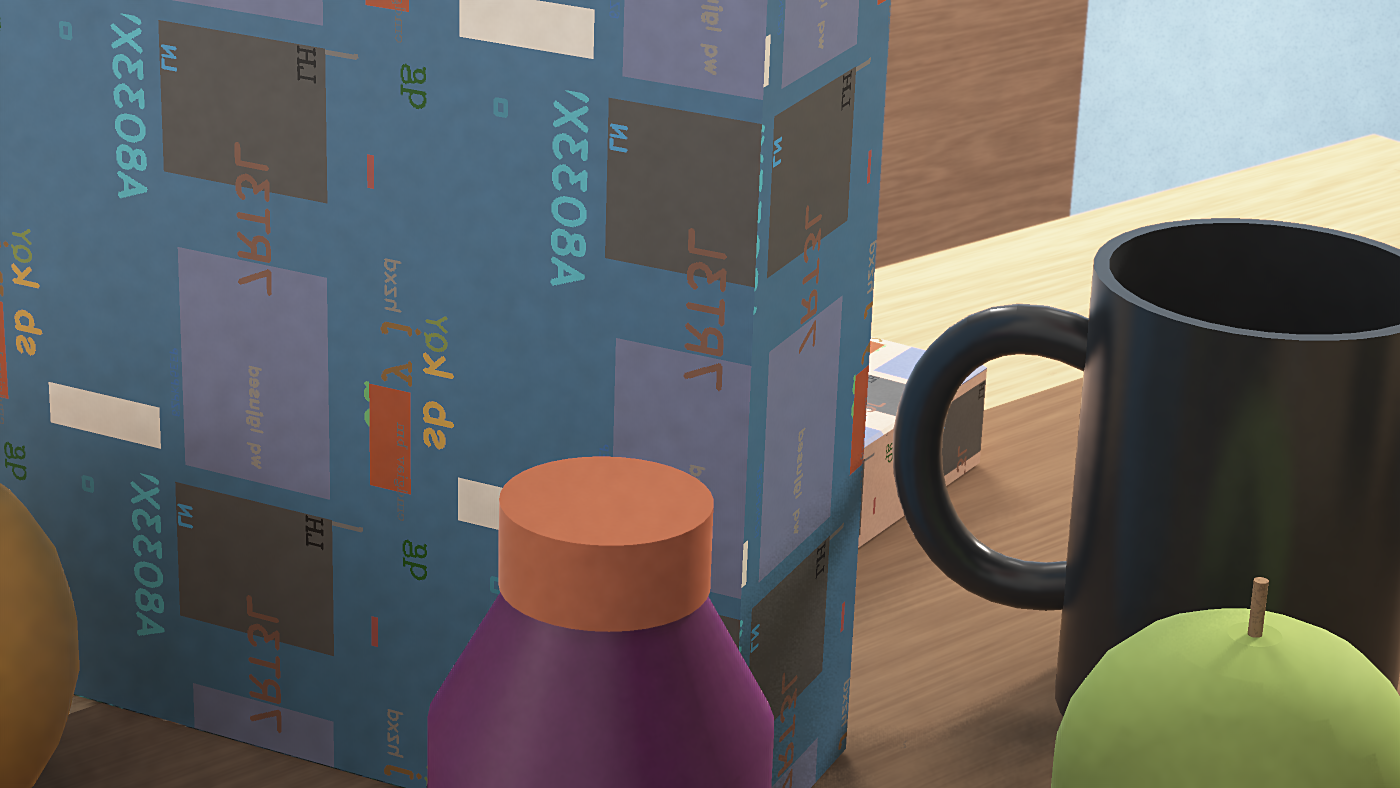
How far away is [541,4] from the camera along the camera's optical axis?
48.8 centimetres

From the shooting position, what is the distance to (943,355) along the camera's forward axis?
0.580 m

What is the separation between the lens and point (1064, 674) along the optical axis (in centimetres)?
59.1

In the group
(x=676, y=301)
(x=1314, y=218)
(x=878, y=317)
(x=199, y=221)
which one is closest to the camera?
(x=676, y=301)

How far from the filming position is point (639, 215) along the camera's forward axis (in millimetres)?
493

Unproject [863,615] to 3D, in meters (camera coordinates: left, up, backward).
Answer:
(-0.035, -0.048, -0.633)

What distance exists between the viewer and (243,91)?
0.520 m

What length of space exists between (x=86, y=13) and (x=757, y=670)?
0.168 meters

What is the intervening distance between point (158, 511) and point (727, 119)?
15.1 cm

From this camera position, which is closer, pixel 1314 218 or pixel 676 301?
pixel 676 301

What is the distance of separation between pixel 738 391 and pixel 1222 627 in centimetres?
9.2

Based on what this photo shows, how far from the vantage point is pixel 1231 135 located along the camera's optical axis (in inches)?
150.17

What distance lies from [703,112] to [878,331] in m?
0.315

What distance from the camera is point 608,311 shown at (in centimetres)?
50.2

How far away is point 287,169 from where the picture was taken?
0.521 meters

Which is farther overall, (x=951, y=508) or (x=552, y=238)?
(x=951, y=508)

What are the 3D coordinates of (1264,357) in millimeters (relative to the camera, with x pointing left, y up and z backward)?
(-102, 7, -535)
